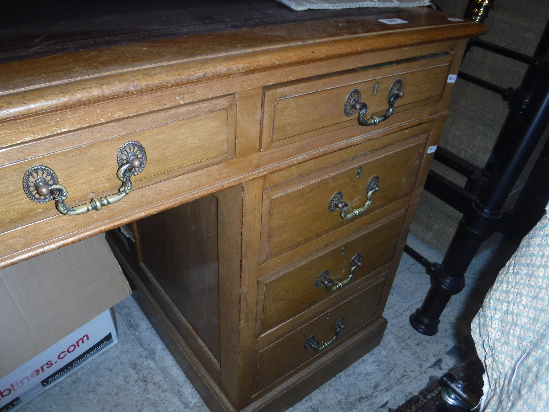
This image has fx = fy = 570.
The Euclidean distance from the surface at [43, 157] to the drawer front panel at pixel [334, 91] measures 45.7 centimeters.
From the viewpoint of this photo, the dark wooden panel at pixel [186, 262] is 123.0 centimeters away.
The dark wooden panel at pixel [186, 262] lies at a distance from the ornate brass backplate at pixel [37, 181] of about 56.1 centimeters.
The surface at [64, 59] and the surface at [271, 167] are 34.7 centimeters apart.
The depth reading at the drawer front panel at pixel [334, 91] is 91.9 centimeters.
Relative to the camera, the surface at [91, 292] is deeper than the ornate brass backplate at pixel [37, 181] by 65.8 centimeters.
